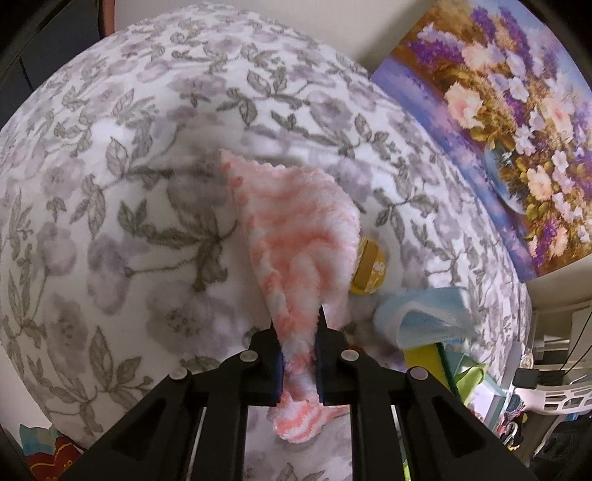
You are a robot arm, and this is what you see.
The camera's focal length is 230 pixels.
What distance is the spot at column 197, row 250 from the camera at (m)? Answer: Around 0.164 meters
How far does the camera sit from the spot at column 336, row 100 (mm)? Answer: Around 252 millimeters
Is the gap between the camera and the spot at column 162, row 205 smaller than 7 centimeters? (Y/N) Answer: N
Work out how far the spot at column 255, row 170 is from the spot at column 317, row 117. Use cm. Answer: Around 14.5 centimeters
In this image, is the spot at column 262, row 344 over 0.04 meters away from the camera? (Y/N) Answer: Y
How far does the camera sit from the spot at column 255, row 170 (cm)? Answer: Around 14.6 centimeters
